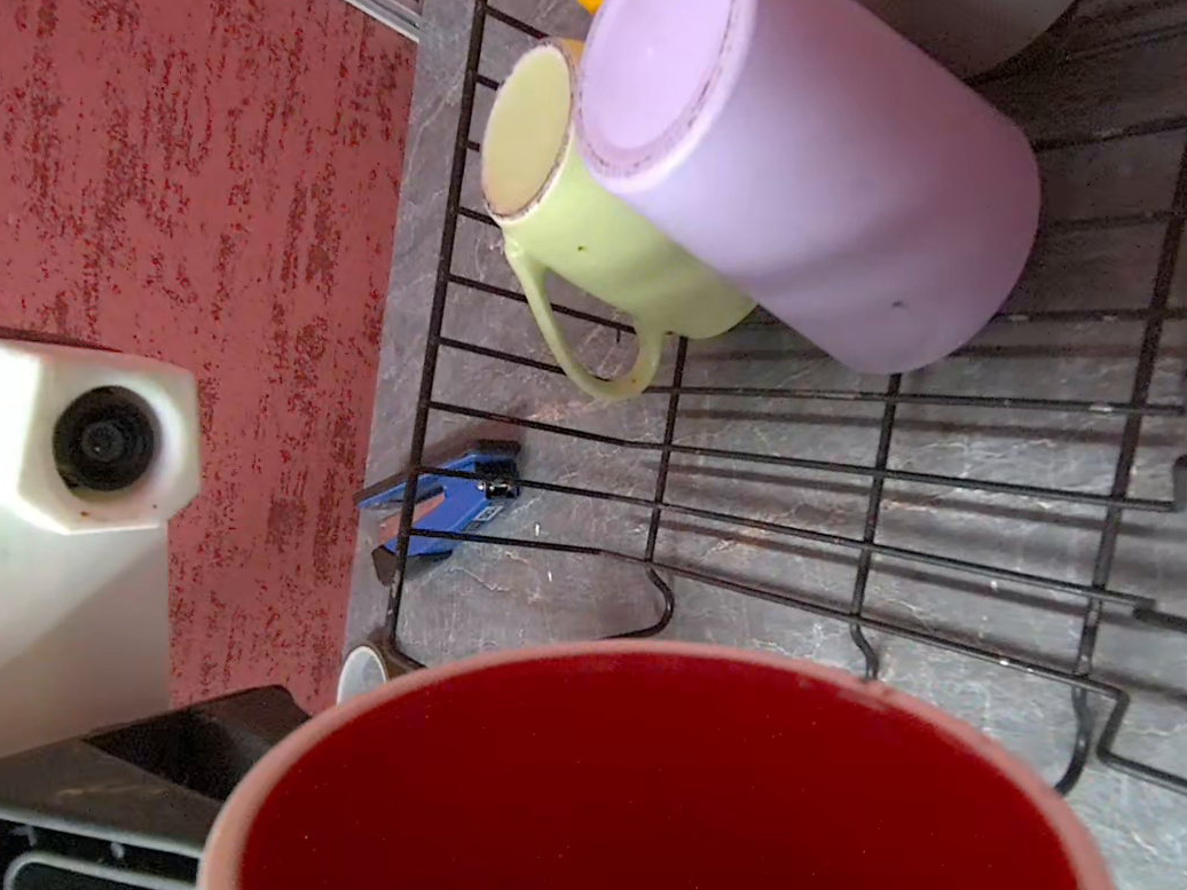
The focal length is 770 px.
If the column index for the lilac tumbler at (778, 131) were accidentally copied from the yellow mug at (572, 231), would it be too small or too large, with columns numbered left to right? too small
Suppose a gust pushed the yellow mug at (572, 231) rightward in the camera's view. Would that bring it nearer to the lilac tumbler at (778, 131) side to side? yes
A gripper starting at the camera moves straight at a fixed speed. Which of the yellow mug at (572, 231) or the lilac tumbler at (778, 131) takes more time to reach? the yellow mug
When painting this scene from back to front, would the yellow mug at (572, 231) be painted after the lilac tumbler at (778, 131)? no
